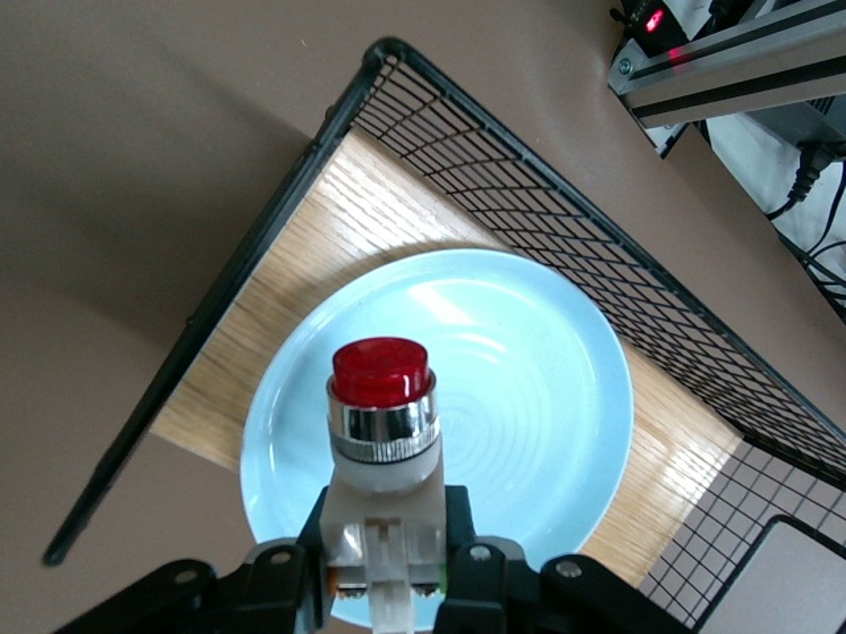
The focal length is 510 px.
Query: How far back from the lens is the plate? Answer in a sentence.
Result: The depth is 256mm.
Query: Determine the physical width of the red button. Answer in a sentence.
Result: That'd be about 24mm.
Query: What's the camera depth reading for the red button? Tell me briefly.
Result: About 116mm from the camera.
